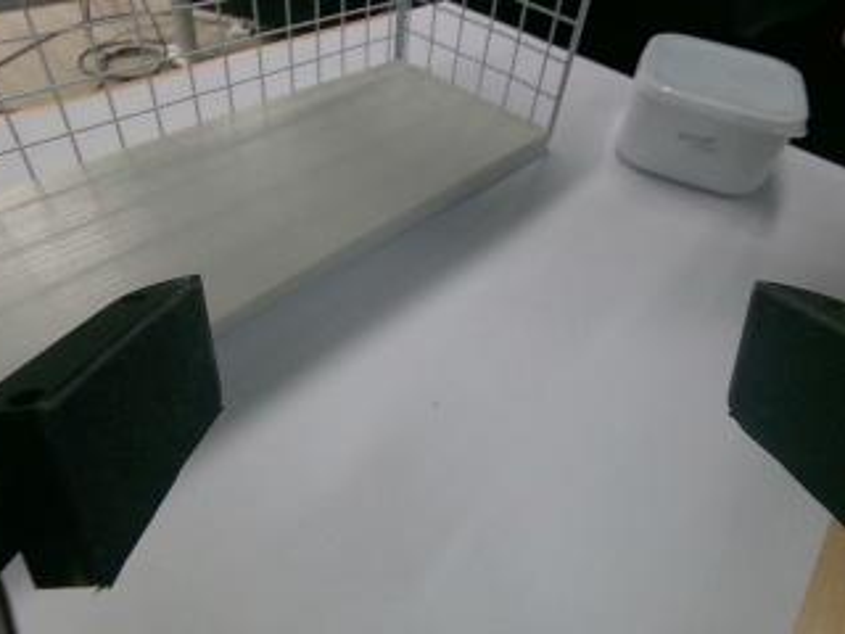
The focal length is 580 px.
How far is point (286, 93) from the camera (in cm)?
40.9
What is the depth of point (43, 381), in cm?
6.2
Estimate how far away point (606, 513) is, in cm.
22.8
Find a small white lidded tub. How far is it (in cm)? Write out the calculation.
Position in the image: (711, 112)
Edges: (631, 93), (794, 139)
Size in the image = sqrt((794 - 631)^2 + (139 - 93)^2) = 169 px
True size ≈ 10.9 cm
Depth = focal length * true size / size in the image = 580 * 10.9 / 169 = 37.4 cm
